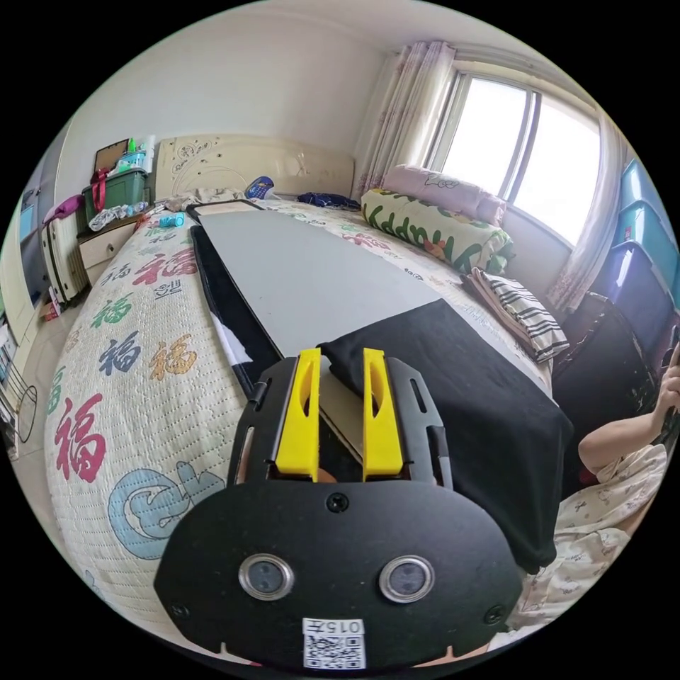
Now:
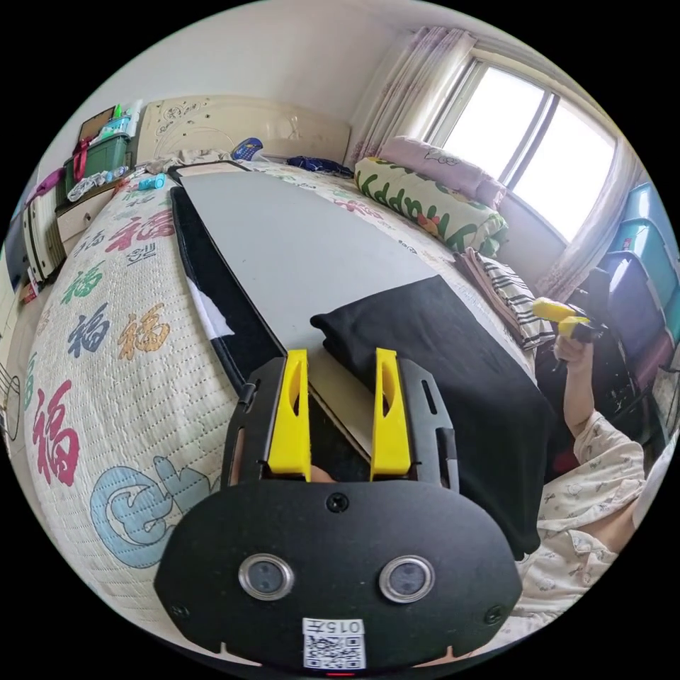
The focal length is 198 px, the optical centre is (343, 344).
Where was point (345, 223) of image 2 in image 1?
[352, 256]
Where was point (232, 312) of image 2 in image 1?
[251, 343]
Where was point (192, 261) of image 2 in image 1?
[214, 297]
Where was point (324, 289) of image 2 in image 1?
[331, 320]
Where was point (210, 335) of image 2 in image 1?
[231, 362]
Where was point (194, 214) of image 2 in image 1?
[214, 254]
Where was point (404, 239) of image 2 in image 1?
[410, 266]
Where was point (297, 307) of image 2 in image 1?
[304, 335]
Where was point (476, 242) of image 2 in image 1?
[482, 261]
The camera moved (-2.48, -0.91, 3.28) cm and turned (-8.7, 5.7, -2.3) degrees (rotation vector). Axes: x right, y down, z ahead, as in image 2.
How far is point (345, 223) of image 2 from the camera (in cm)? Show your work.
In image 1: (352, 256)
Lens distortion: too large to triangulate
Estimated depth ≈ 64.0 cm
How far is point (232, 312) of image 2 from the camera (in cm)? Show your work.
In image 1: (251, 343)
Lens distortion: too large to triangulate
Estimated depth ≈ 25.9 cm
